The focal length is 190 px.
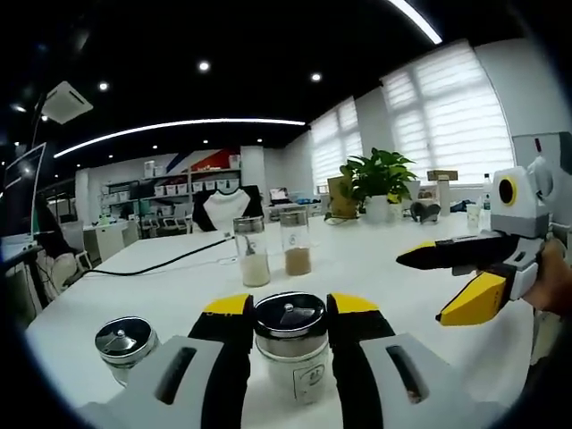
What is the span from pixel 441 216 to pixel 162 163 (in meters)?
5.879

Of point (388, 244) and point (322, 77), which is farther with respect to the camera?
point (322, 77)

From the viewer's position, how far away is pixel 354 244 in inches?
20.90

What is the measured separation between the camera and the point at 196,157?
470.4 centimetres

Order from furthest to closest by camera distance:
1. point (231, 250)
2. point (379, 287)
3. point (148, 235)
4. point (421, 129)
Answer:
1. point (148, 235)
2. point (421, 129)
3. point (231, 250)
4. point (379, 287)

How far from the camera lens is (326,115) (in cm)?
359.2

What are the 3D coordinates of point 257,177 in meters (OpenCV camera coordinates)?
(-0.970, -1.004, 5.224)

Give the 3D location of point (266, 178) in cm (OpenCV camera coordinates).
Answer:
(-74.1, -101.2, 543.4)

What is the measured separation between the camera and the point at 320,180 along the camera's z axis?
415.6 cm

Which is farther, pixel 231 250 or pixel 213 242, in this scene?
pixel 213 242

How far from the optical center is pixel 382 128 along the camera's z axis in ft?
7.916

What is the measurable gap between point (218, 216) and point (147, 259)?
0.680 m

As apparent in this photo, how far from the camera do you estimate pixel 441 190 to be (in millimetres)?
768

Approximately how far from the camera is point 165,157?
4336 mm

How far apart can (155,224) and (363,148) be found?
4783mm

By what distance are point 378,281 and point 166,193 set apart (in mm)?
5238

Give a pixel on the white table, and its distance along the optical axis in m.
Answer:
(375, 268), 0.338 m

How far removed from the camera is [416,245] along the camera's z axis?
430mm

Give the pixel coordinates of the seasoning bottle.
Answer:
(293, 353)
